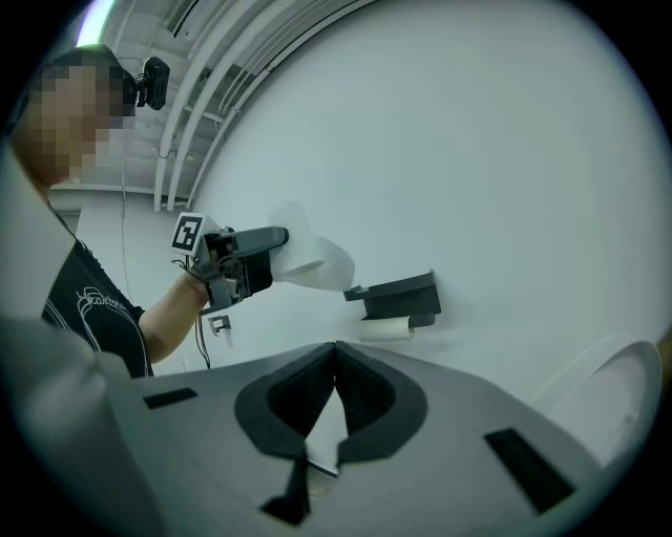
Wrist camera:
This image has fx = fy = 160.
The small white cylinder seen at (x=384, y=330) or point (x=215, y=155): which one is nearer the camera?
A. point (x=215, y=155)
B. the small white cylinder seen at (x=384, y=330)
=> B. the small white cylinder seen at (x=384, y=330)
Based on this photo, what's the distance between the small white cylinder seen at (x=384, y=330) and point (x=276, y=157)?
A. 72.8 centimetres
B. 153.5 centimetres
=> A. 72.8 centimetres
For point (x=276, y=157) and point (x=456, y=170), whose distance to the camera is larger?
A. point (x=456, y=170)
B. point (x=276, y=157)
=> B. point (x=276, y=157)
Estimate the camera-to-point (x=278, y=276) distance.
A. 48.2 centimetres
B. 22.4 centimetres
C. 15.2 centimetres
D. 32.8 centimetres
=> B. 22.4 centimetres
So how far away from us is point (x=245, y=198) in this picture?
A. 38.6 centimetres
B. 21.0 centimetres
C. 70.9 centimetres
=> C. 70.9 centimetres
